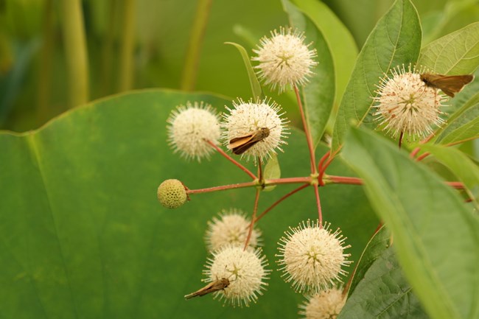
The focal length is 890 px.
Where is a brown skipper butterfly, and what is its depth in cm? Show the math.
Pixel: (446, 82)
Edge pixels: (421, 79), (471, 80)
Span in pixels = sqrt((471 - 421)**2 + (80 - 79)**2) = 50 px
Real span ~ 2.1 cm
Distance from the camera = focal length * real span / span in pixels = 890 * 2.1 / 50 = 37.4 cm
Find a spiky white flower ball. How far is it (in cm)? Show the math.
Pixel: (312, 256)
Edge pixels: (303, 222), (320, 290)
Span in pixels = sqrt((320 - 303)**2 + (290 - 222)**2) = 70 px
Real span ~ 3.2 cm
Distance from the camera = focal length * real span / span in pixels = 890 * 3.2 / 70 = 40.7 cm
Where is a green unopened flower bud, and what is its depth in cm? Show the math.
Pixel: (172, 194)
Edge pixels: (159, 186), (185, 201)
Span in pixels = sqrt((185 - 159)**2 + (201 - 186)**2) = 30 px
Real span ~ 1.4 cm
Distance from the camera = focal length * real span / span in pixels = 890 * 1.4 / 30 = 41.5 cm
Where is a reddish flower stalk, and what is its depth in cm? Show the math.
Pixel: (306, 132)
Edge pixels: (295, 85), (315, 172)
Span in pixels = sqrt((315 - 295)**2 + (172 - 85)**2) = 89 px
Real span ~ 4.3 cm
Distance from the camera = focal length * real span / span in pixels = 890 * 4.3 / 89 = 43.0 cm
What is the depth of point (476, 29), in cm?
41.1
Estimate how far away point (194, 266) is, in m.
0.50
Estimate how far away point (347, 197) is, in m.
0.49
